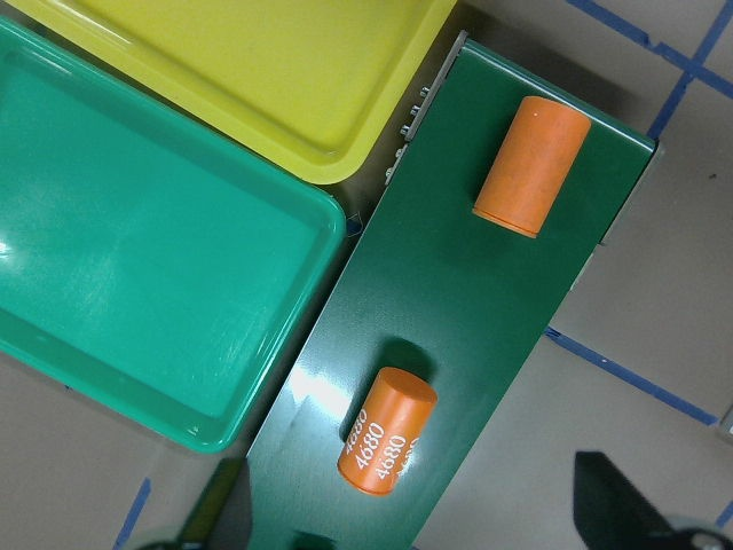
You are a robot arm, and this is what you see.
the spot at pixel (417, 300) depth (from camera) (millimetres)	387
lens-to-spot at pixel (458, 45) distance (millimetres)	356
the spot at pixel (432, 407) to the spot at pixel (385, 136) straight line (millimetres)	216
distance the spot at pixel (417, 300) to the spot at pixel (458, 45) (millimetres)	177
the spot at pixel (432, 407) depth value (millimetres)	381
